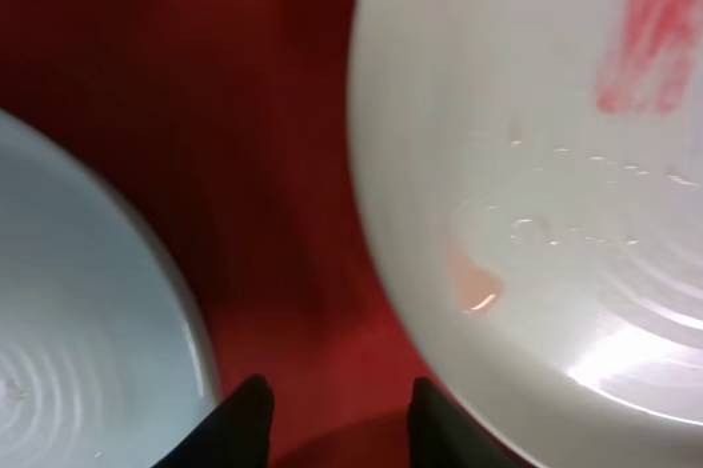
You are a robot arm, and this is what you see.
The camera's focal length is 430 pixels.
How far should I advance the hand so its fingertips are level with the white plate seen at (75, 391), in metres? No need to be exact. It's 0.03 metres.
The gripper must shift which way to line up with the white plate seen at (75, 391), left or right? Easy: left.
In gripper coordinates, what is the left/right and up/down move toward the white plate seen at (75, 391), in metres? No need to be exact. Move 0.08 metres left and 0.03 metres down.
